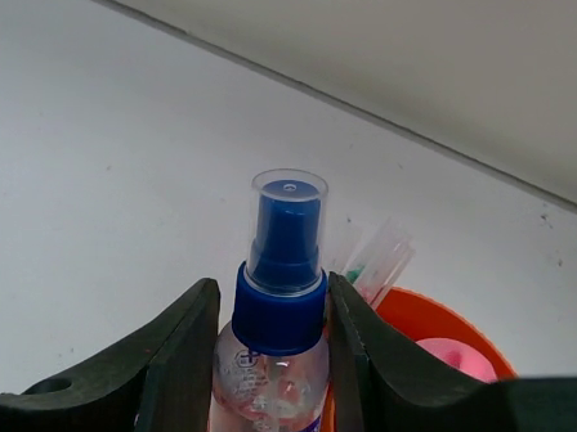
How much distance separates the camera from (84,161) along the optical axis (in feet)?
1.224

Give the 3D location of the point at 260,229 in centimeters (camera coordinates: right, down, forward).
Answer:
(-0.6, 0.3, 11.2)

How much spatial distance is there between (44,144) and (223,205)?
0.458ft

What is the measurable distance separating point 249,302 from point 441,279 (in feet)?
0.935

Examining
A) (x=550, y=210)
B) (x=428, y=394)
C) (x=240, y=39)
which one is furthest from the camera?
(x=240, y=39)

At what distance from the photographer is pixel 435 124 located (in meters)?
0.464

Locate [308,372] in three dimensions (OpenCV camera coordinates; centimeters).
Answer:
(0.5, 3.9, 12.5)

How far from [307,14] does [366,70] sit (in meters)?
0.070

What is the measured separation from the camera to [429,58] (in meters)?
0.421

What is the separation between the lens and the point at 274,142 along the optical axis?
42.1 centimetres

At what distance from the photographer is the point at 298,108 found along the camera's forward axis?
449 mm

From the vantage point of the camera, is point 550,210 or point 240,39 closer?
point 550,210

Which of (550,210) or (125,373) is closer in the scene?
(125,373)

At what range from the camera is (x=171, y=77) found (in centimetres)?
44.1

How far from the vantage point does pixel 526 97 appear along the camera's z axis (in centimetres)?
41.0

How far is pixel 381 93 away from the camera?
46.4 cm

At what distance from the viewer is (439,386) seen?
71mm

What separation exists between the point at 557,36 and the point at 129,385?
39.8 cm

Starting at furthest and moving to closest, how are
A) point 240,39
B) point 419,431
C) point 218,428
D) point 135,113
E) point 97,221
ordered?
1. point 240,39
2. point 135,113
3. point 97,221
4. point 218,428
5. point 419,431

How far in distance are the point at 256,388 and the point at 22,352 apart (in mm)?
222

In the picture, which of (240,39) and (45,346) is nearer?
(45,346)

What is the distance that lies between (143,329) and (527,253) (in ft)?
1.226

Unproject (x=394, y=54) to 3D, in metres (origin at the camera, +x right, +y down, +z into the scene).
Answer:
(0.090, -0.137, 0.431)
